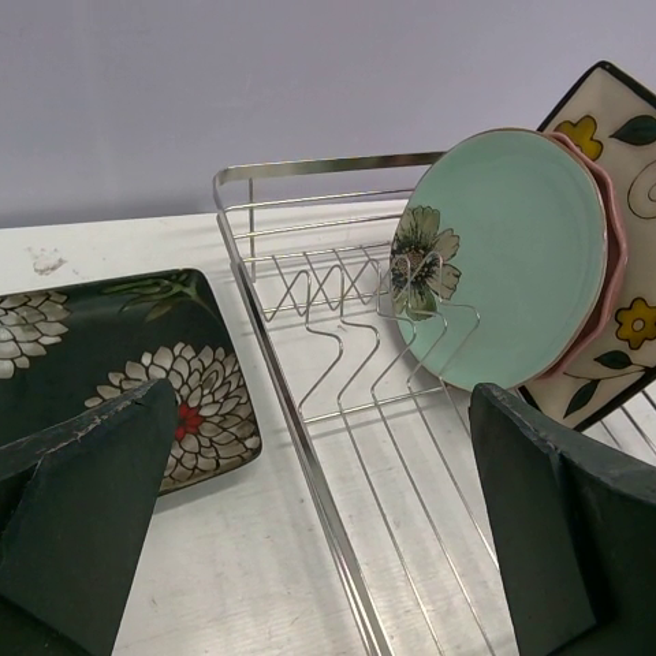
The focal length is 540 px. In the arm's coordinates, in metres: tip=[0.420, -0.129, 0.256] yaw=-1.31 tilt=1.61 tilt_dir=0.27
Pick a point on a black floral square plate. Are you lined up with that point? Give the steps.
Black floral square plate: at (38, 356)
Going straight down, the gripper lands at: (259, 619)
Error right in the image ≈ -0.186 m
Error up in the image ≈ 0.168 m
Image right, in the arm's axes = (cos(yaw), sin(yaw)) = (cos(-1.31), sin(-1.31)) = (0.258, -0.966)
Image up, in the arm's axes = (-sin(yaw), cos(yaw)) = (0.966, 0.258)
Move = error right * image right + error up * image up = -0.186 * (0.258, -0.966) + 0.168 * (0.966, 0.258) = (0.114, 0.223) m
Target = tip + move = (0.420, -0.129) + (0.114, 0.223) = (0.534, 0.094) m
Distance to move = sqrt(0.114^2 + 0.223^2) = 0.250 m
Lined up (within 0.02 m)? 0.250 >= 0.02, so no
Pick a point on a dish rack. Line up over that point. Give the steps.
Dish rack: at (379, 427)
Going straight down, the gripper lands at: (259, 619)
Error right in the image ≈ 0.081 m
Error up in the image ≈ 0.143 m
Image right, in the arm's axes = (cos(yaw), sin(yaw)) = (cos(-1.31), sin(-1.31)) = (0.258, -0.966)
Image up, in the arm's axes = (-sin(yaw), cos(yaw)) = (0.966, 0.258)
Move = error right * image right + error up * image up = 0.081 * (0.258, -0.966) + 0.143 * (0.966, 0.258) = (0.159, -0.041) m
Target = tip + move = (0.420, -0.129) + (0.159, -0.041) = (0.579, -0.170) m
Distance to move = sqrt(0.159^2 + (-0.041)^2) = 0.164 m
Already lined up (within 0.02 m)? 0.164 >= 0.02, so no
